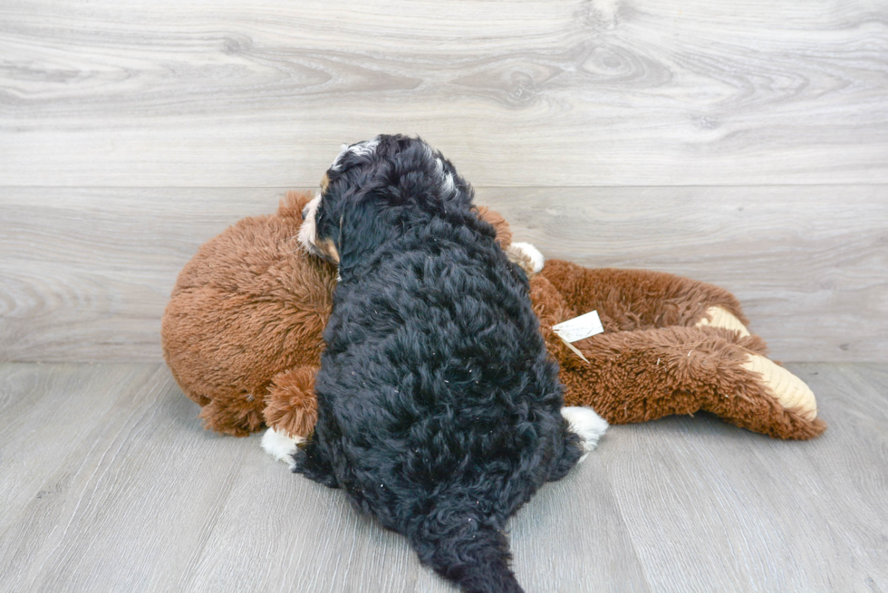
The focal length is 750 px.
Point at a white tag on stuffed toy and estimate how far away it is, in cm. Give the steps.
Location: (579, 327)
Edge pixels: (555, 332), (601, 321)
Apparent size = √((601 - 555)² + (332 - 321)²) = 47 px
Actual size ≈ 4.1 cm
Distance = focal length · actual size / apparent size = 750 · 4.1 / 47 = 65.4 cm
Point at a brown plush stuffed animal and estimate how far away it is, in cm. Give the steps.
Location: (619, 373)
Edge pixels: (166, 314), (809, 391)
Apparent size = √((809 - 166)² + (391 - 314)²) = 648 px
Actual size ≈ 54.4 cm
Distance = focal length · actual size / apparent size = 750 · 54.4 / 648 = 63.0 cm
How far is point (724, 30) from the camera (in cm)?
68.8
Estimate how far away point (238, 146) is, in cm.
71.2
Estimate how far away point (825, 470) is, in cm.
59.7
